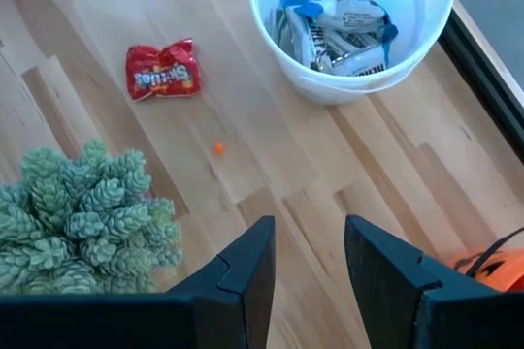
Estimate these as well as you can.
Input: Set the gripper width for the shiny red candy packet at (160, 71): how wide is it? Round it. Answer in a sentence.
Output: The real width of the shiny red candy packet at (160, 71) is roughly 5 cm.
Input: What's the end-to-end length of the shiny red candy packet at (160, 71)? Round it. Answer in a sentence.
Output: Along its longest axis, the shiny red candy packet at (160, 71) measures 8 cm.
